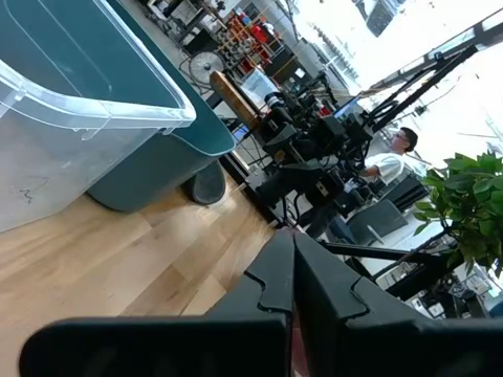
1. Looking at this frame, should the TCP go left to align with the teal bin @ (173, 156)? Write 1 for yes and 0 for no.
1
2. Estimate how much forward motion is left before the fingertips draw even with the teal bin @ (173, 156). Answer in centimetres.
roughly 22.3 centimeters
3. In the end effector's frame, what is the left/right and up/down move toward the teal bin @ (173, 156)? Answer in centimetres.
10.4 centimeters left, 2.5 centimeters down
